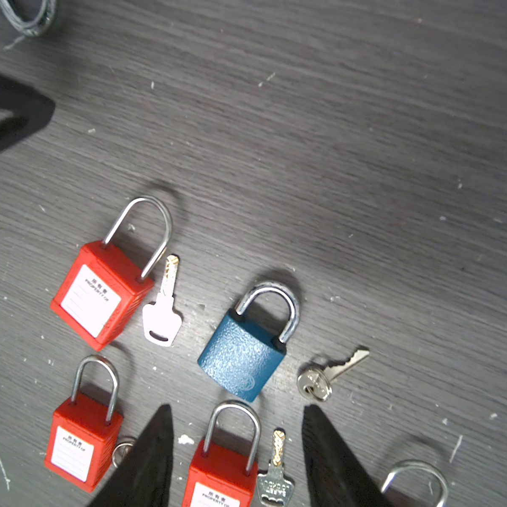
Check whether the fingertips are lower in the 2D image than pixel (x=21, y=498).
No.

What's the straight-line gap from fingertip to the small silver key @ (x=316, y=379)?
About 2.9 inches straight-line.

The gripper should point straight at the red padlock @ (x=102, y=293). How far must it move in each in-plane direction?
2.9 inches left and 0.1 inches up, then it's aligned.

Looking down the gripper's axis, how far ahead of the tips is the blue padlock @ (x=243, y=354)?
About 1.9 inches along the axis.

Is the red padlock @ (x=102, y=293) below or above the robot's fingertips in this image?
In the image, the red padlock @ (x=102, y=293) is above the robot's fingertips.

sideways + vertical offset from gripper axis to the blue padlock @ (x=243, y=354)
The alignment correction needed for the blue padlock @ (x=243, y=354) in gripper coordinates is 0.1 inches right and 0.9 inches down.

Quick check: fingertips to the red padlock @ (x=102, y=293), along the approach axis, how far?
Approx. 2.6 inches.

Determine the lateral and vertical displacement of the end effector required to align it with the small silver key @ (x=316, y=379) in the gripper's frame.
The in-plane displacement from the gripper axis to the small silver key @ (x=316, y=379) amounts to 1.6 inches right and 1.5 inches down.

